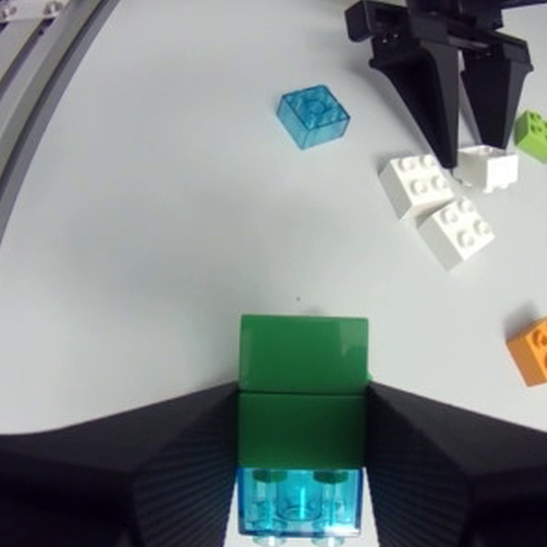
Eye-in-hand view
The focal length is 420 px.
Along whichever side is longest, how long is the green brick? Report lengths in cm. around 3.1 cm
For a two-finger grasp, how wide is the green brick? Report lengths in cm. around 1.8 cm
What's the distance to the green brick from the camera position? Report lengths in cm. around 9.9 cm
